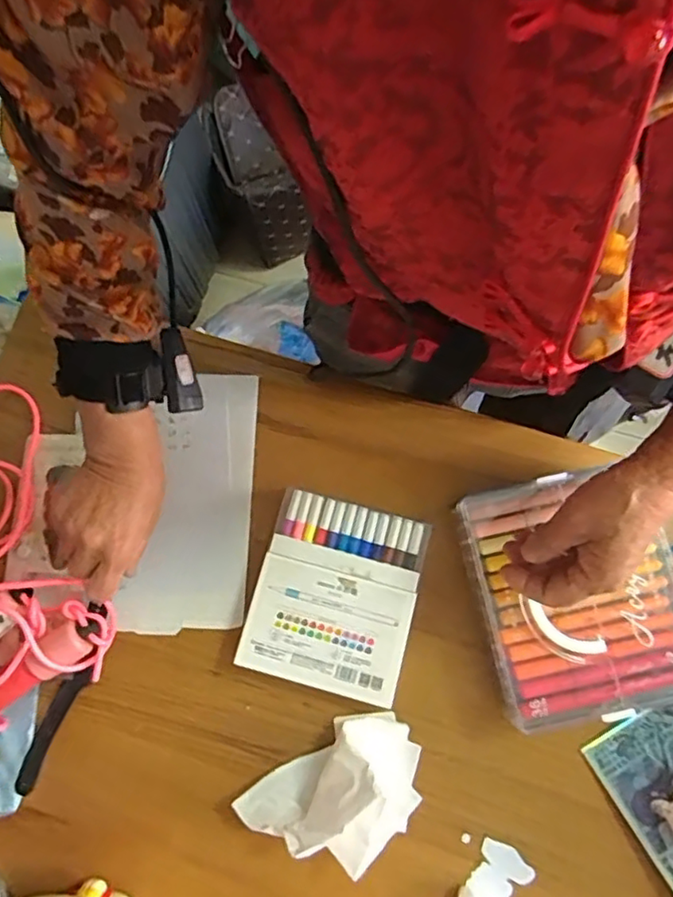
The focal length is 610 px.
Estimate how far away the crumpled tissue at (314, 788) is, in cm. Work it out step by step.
Opposite edges: (286, 849), (408, 728)
Actual span ~ 14.1 cm
Span in pixels = sqrt((408 - 286)**2 + (849 - 728)**2) = 172 px
Depth = focal length * actual span / span in pixels = 610 * 14.1 / 172 = 50.0 cm
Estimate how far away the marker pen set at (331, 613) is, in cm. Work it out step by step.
Opposite edges: (363, 505), (310, 687)
Actual span ~ 17.1 cm
Span in pixels = sqrt((363 - 310)**2 + (687 - 505)**2) = 190 px
Depth = focal length * actual span / span in pixels = 610 * 17.1 / 190 = 54.9 cm
